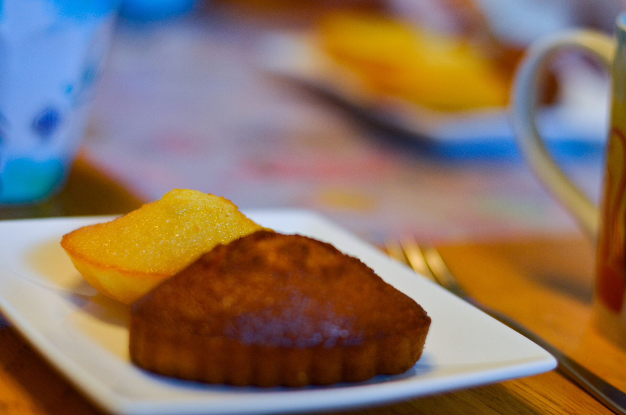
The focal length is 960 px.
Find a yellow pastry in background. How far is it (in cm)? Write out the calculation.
Pixel: (152, 241)
Opposite edges: (76, 268), (239, 211)
Size in the image = sqrt((239 - 76)^2 + (268 - 211)^2) = 173 px
Physical size: about 4.5 cm
Depth = focal length * physical size / size in the image = 960 * 4.5 / 173 = 25.0 cm
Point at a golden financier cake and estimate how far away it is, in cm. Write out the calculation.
Pixel: (275, 318)
Opposite edges: (133, 316), (428, 318)
Size in the image = sqrt((428 - 133)^2 + (318 - 316)^2) = 295 px
Physical size: about 7.0 cm
Depth = focal length * physical size / size in the image = 960 * 7.0 / 295 = 22.8 cm
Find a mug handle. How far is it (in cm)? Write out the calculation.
Pixel: (530, 126)
Opposite edges: (550, 36), (593, 241)
Size in the image = sqrt((593 - 550)^2 + (241 - 36)^2) = 209 px
Physical size: about 7.5 cm
Depth = focal length * physical size / size in the image = 960 * 7.5 / 209 = 34.4 cm
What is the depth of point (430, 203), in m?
0.492
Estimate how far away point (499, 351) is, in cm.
24.4
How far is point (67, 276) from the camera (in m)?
0.265
